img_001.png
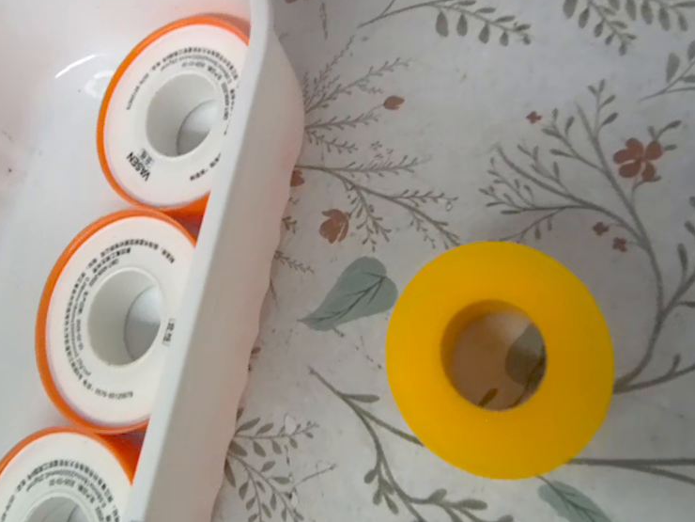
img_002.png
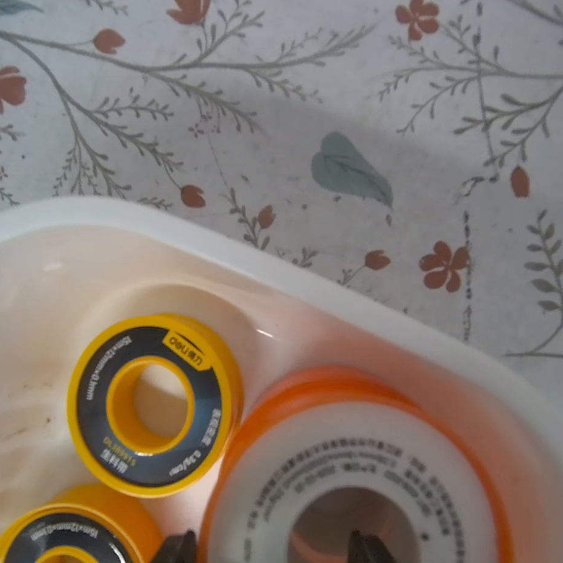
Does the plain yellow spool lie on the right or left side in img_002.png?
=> left
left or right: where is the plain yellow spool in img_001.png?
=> right
